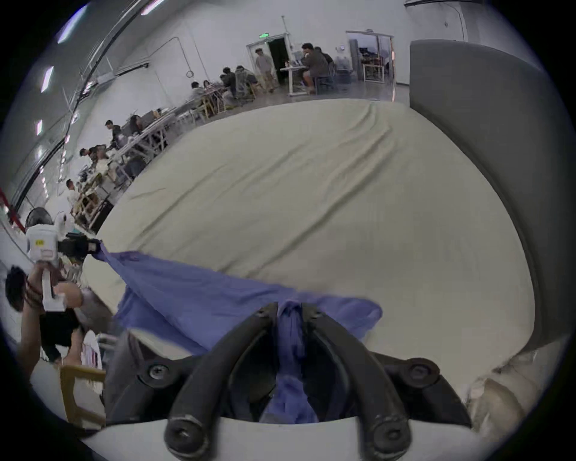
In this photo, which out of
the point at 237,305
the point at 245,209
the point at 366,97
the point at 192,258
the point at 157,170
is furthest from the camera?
the point at 366,97

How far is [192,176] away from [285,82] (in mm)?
6991

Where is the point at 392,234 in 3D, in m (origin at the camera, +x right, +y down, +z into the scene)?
(0.207, 0.007, 0.296)

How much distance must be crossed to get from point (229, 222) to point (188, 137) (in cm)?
119.5

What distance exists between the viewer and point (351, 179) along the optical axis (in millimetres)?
404

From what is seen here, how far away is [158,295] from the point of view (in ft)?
0.91

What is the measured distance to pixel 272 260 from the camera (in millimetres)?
319

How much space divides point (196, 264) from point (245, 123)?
35.62 inches

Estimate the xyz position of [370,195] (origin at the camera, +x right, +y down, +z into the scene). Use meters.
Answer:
(0.193, -0.083, 0.363)

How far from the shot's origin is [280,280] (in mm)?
292

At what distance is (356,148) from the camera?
0.49 metres

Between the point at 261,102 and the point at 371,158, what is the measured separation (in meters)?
4.44

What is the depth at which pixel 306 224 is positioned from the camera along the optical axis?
1.154ft

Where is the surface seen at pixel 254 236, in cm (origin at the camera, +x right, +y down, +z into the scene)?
(-7.2, 1.3, 35.9)

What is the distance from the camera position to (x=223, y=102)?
361.4cm

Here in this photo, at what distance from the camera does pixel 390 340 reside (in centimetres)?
19.5

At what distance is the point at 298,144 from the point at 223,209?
35.3 cm

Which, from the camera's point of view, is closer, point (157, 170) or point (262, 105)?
point (157, 170)

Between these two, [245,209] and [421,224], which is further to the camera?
[245,209]

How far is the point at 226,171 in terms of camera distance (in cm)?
55.4

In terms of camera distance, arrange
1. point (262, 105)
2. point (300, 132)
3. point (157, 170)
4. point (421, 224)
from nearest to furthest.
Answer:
point (421, 224)
point (300, 132)
point (157, 170)
point (262, 105)

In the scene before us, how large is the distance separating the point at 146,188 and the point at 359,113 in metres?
1.22

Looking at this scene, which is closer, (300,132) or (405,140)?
(405,140)
